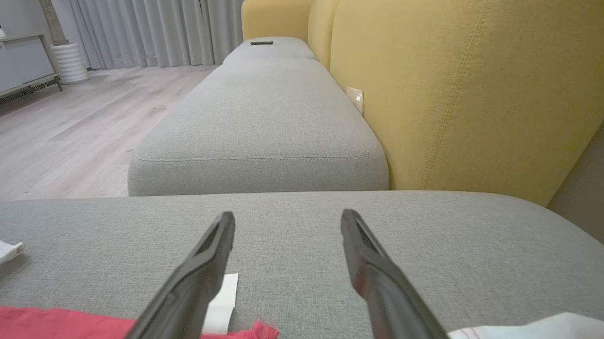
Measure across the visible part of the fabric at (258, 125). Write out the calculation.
True size ≈ 49.5 cm
Edges: (154, 128), (365, 122)
Size in the image = √((365 − 154)² + (128 − 122)²) = 211 px
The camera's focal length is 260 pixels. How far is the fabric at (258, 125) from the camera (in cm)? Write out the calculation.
Distance = focal length × true size ÷ size in the image = 260 × 49.5 ÷ 211 = 61.0 cm
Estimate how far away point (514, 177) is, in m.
0.463
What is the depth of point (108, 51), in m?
3.248
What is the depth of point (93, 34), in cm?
313.7
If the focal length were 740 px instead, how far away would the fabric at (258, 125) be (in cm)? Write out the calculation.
Distance = focal length × true size ÷ size in the image = 740 × 49.5 ÷ 211 = 173.6 cm
